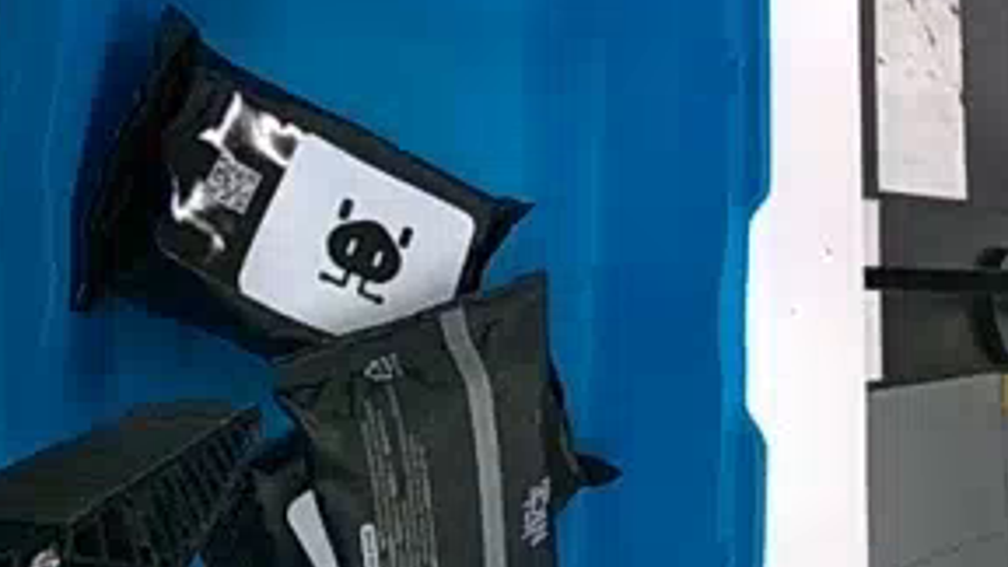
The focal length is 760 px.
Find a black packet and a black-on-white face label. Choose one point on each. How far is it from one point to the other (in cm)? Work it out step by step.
Black packet: at (253, 194), depth: about 22.3 cm
Black-on-white face label: at (358, 257), depth: about 23.7 cm
Gap across the image: about 3.4 cm
Depth gap = 23.7 - 22.3 = 1.4 cm
Distance = sqrt(gap across the image^2 + depth gap^2) = sqrt(3.4^2 + 1.4^2) = 3.7 cm
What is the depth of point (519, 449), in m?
0.25
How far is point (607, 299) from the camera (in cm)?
31.8
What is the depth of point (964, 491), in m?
1.86
